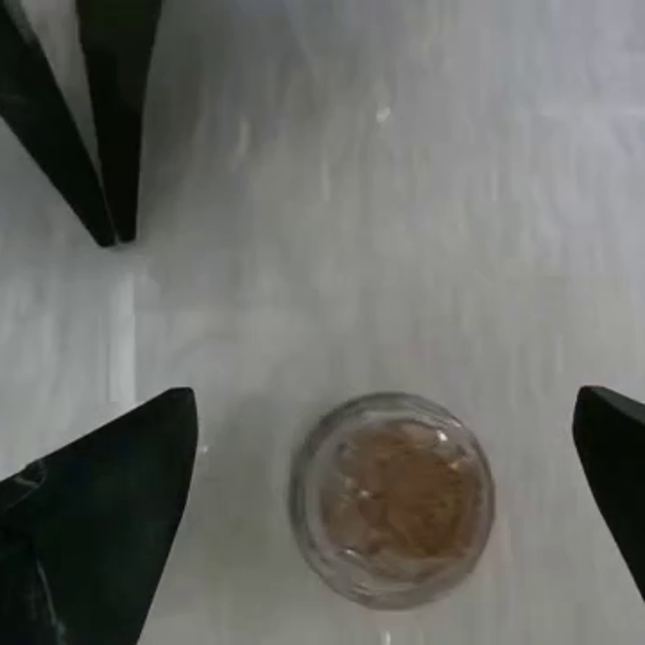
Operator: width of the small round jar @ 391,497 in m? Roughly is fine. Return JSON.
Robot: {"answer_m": 0.06}
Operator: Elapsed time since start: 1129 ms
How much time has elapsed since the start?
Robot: 1129 ms have elapsed since the start.
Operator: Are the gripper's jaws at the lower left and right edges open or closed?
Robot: They are open.
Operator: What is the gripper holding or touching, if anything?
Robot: The gripper does not appear to be holding anything.
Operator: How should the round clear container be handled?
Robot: Grip it gently by its sides and keep it upright so that nothing inside spills.
